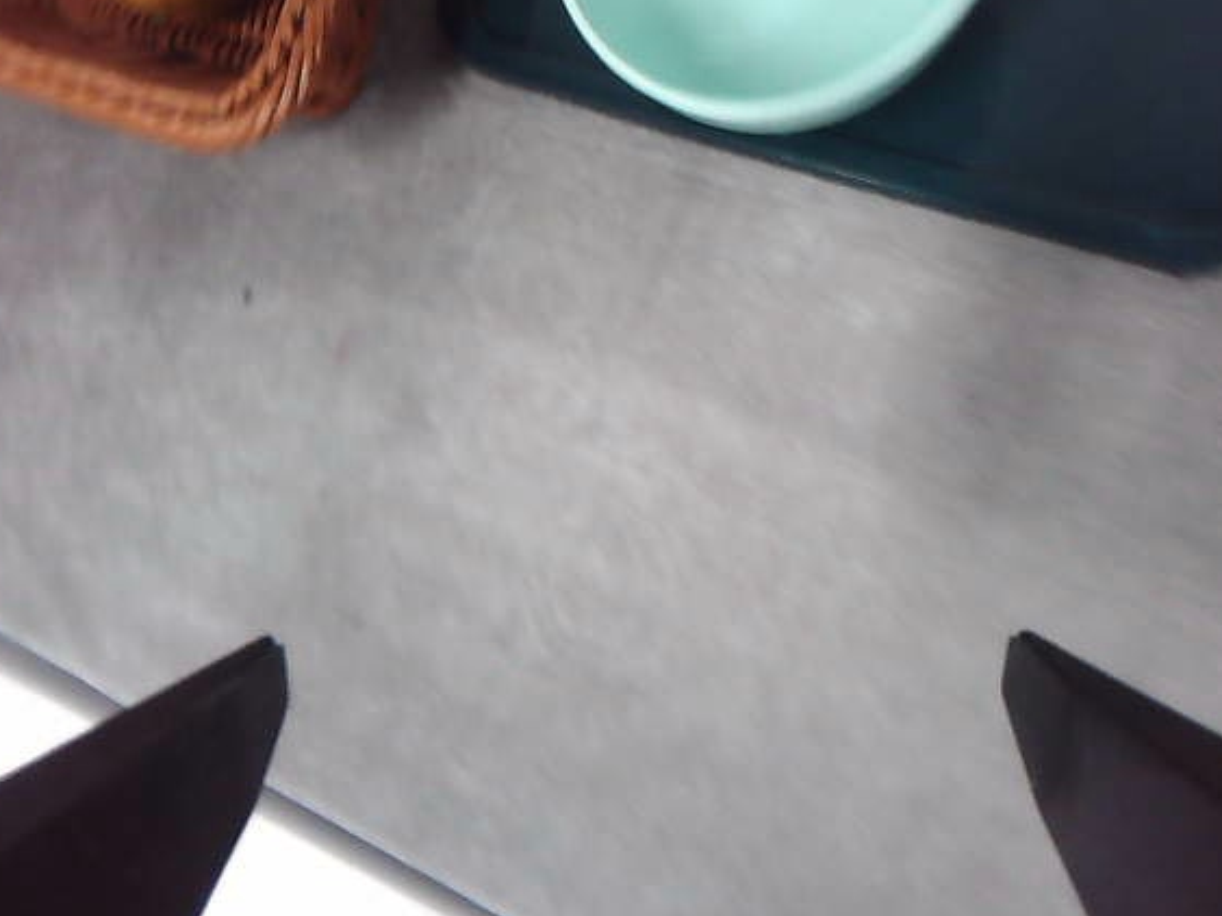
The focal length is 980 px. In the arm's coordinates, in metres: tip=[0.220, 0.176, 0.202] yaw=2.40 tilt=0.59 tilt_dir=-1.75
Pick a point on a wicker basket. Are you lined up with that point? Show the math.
Wicker basket: pixel (27, 27)
Going straight down, the gripper lands at: (843, 601)
Offset right in the picture ≈ -0.276 m
Offset up in the picture ≈ 0.196 m
Picture right, in the arm's axes = (cos(yaw), sin(yaw)) = (cos(2.40), sin(2.40)) = (-0.737, 0.675)
Picture up, in the arm's axes = (-sin(yaw), cos(yaw)) = (-0.675, -0.737)
Move = offset right · picture right + offset up · picture up = -0.276 · (-0.737, 0.675) + 0.196 · (-0.675, -0.737) = (0.071, -0.331) m
Target = tip + move = (0.220, 0.176) + (0.071, -0.331) = (0.291, -0.155) m
Distance to move = √(0.071² + (-0.331)²) = 0.339 m
Lined up (within 0.02 m)? 0.339 ≥ 0.02, so no
